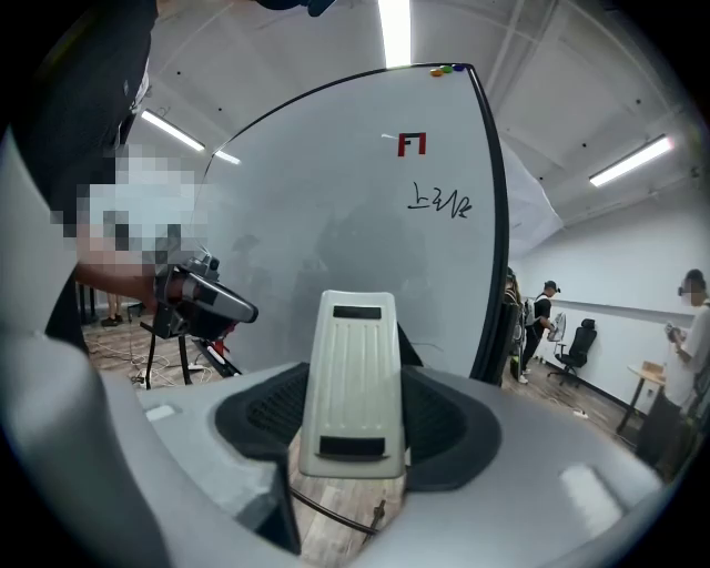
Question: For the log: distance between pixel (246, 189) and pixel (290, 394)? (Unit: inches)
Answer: 22.8 inches

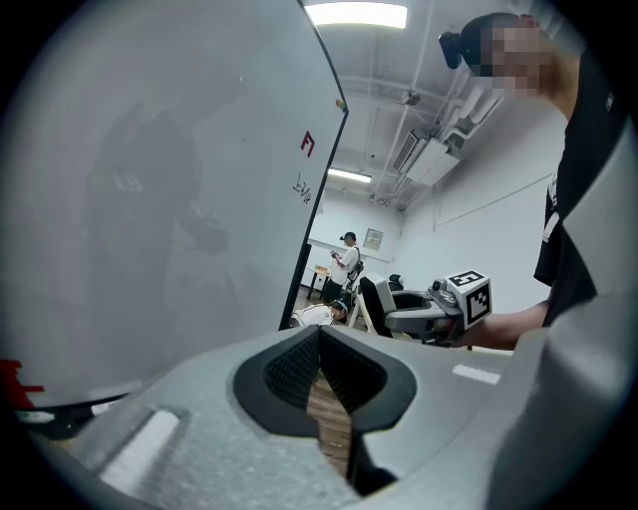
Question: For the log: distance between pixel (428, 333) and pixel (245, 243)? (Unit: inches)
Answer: 14.5 inches

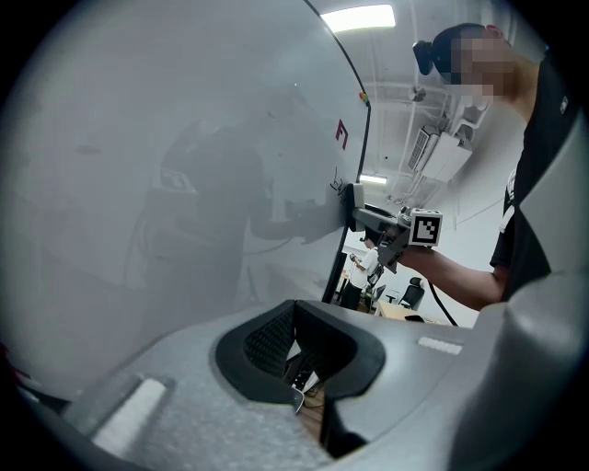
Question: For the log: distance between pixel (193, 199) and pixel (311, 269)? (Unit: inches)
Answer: 9.5 inches

